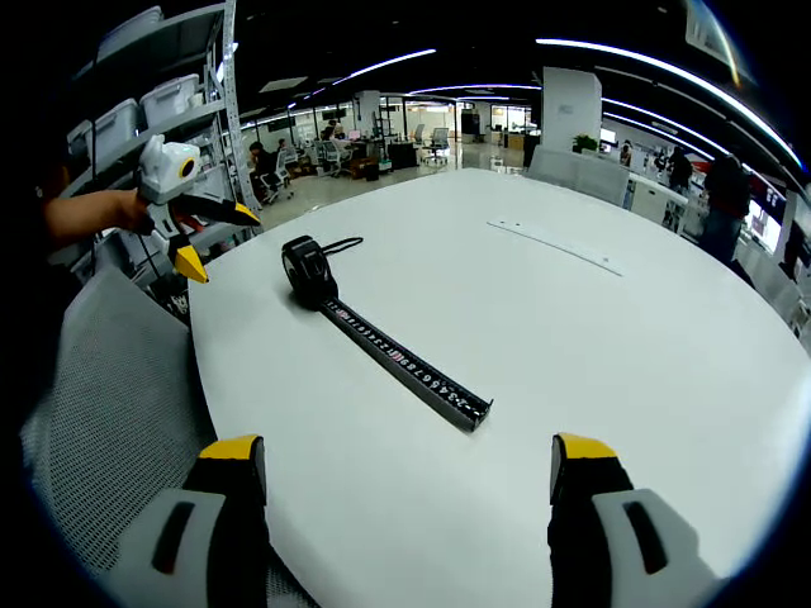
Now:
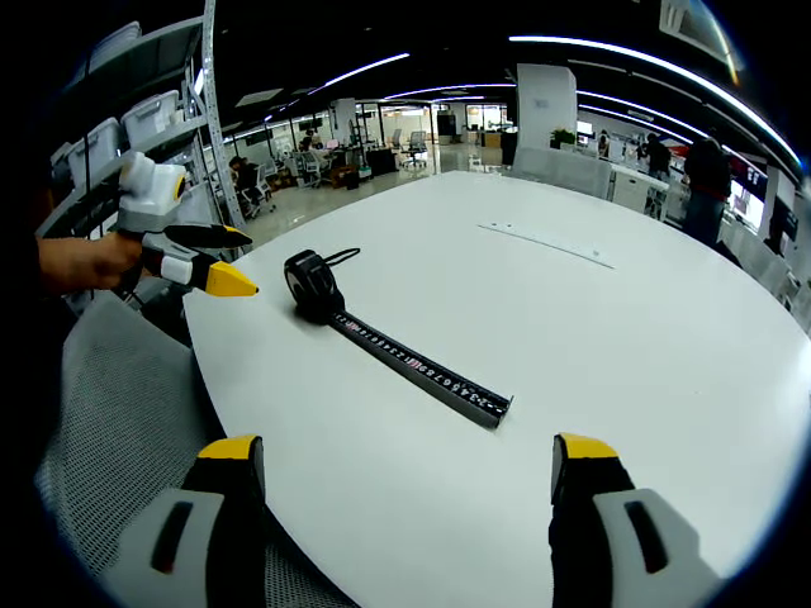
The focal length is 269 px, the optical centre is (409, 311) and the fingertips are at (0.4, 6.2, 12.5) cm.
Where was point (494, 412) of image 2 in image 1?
[471, 414]
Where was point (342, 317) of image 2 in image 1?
[334, 304]
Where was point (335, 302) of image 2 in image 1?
[328, 288]
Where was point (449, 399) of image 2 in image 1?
[427, 397]
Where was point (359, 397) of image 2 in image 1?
[338, 385]
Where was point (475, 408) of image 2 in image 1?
[452, 408]
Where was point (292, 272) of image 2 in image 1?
[287, 257]
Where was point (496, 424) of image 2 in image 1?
[471, 428]
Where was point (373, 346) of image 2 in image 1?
[359, 335]
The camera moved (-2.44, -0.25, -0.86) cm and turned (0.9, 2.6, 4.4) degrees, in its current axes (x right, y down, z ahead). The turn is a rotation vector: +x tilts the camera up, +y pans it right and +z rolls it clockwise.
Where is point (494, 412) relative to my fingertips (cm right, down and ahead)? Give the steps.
Match in image 1: (471, 414)
Lens distortion: too large to triangulate
Depth by eye ≈ 21.0 cm
Right of the camera ≈ 7.3 cm
Down from the camera ≈ 8.6 cm
From the fingertips = (right, down, depth) - fingertips = (7.3, 8.6, 21.0) - (0.4, 6.2, 12.5) = (6.9, 2.4, 8.5) cm
Between the fingers? no
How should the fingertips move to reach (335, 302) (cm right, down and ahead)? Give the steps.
Match in image 1: (328, 288)
Lens distortion: small
Corrected for the turn = (328, 288) rotated by (-0.9, -2.6, -4.4) degrees = (313, 299)
Parallax in x = 313 - 335 = -22 px
Pixels from centre = 313 - 409 = -96 px
Depth = (focal length · move right - pixels from centre · move ahead) / parallax = (269 · (-2.44) - (-96) · (-0.86)) / (-22) = (-656.36 - 82.56) / (-22) = -738.92 / (-22) = 33.6 cm
Right of the camera ≈ -9.6 cm
Down from the camera ≈ -1.2 cm
From the fingertips = (right, down, depth) - fingertips = (-9.6, -1.2, 33.6) - (0.4, 6.2, 12.5) = (-10.0, -7.4, 21.1) cm
Between the fingers? no
